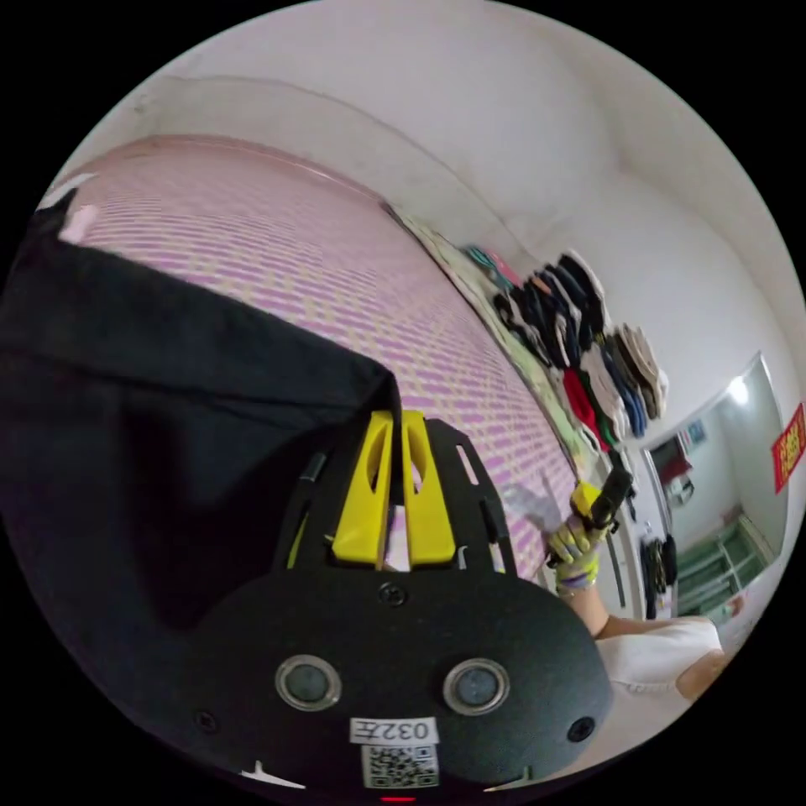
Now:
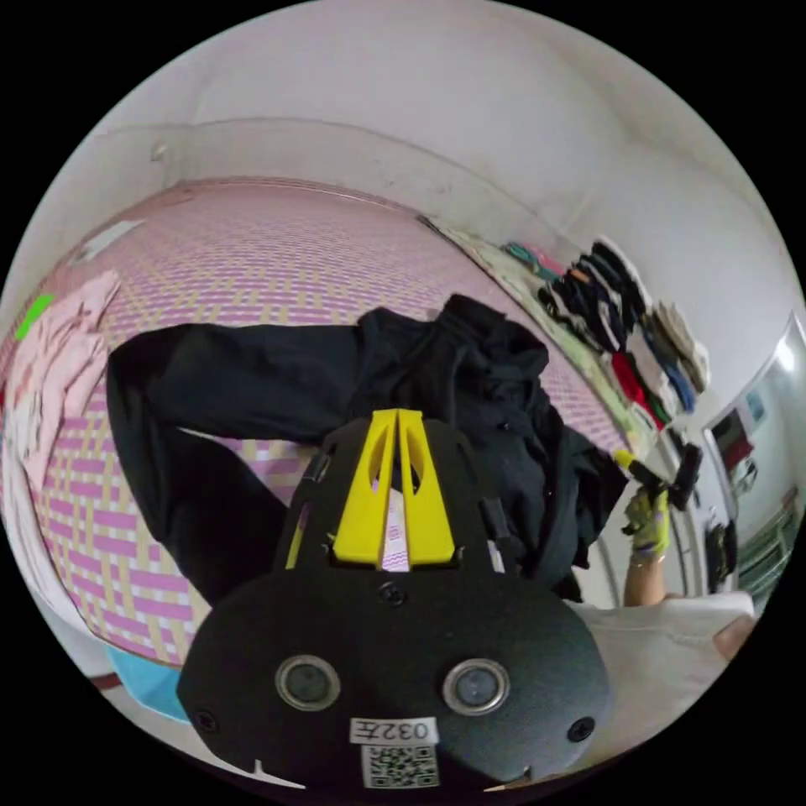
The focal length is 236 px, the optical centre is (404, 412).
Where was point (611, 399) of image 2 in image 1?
[559, 418]
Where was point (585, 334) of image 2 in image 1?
[537, 346]
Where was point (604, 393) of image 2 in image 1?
[552, 411]
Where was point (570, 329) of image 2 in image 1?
[522, 339]
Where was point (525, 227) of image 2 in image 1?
[490, 233]
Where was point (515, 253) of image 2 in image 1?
[474, 257]
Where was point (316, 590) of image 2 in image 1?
on the gripper
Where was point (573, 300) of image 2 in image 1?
[531, 309]
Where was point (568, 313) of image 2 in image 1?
[523, 322]
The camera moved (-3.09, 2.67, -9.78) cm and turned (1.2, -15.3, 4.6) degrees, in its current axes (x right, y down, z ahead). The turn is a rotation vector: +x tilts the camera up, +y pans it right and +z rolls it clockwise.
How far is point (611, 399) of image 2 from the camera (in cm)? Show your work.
In image 1: (559, 418)
Lens distortion: too large to triangulate
Estimated depth ≈ 60.6 cm
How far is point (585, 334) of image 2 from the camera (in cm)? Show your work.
In image 1: (537, 346)
Lens distortion: too large to triangulate
Estimated depth ≈ 79.9 cm
